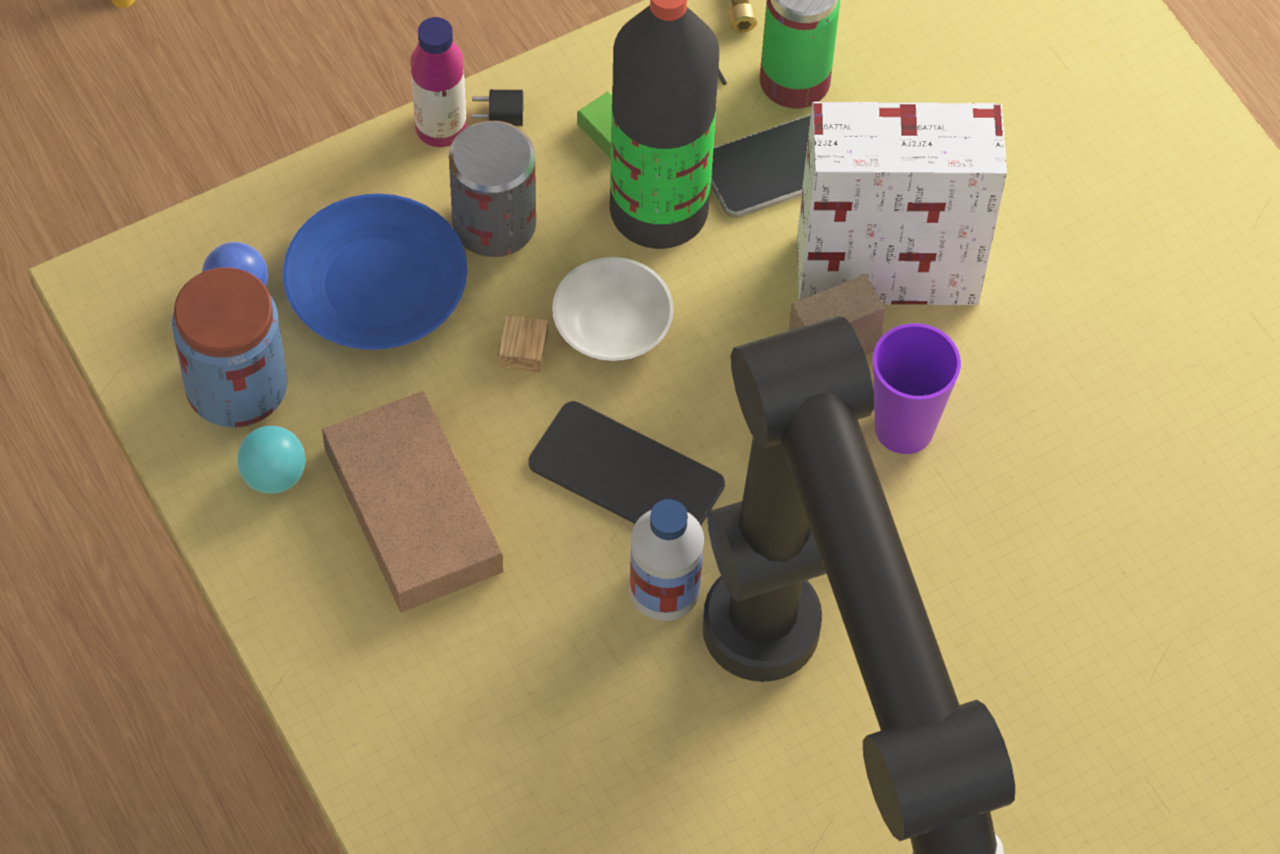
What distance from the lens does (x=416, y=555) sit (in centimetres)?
263.8

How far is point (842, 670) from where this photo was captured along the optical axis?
8.645 feet

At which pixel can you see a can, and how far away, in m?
[493,188], 2.730 m

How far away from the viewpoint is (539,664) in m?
2.632

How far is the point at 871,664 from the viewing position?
216.7cm

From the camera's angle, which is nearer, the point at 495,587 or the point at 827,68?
the point at 495,587

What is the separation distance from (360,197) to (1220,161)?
0.769 meters

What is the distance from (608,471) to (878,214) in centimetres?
31.2

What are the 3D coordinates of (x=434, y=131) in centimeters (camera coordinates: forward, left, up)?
(285.9, 18.2, 26.2)

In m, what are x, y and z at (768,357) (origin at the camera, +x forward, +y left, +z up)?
(2.233, -0.089, 0.048)

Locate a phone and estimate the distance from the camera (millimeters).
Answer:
(621, 466), 2715 millimeters

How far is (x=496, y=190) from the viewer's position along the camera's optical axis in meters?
2.730

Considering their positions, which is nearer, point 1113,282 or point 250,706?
point 1113,282

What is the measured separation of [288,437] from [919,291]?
22.06 inches

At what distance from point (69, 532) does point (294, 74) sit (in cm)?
63.7

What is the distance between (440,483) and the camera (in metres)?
2.672

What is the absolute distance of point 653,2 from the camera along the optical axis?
2.579 m

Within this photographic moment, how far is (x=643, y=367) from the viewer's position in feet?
9.095

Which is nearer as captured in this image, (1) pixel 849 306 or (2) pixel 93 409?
(1) pixel 849 306
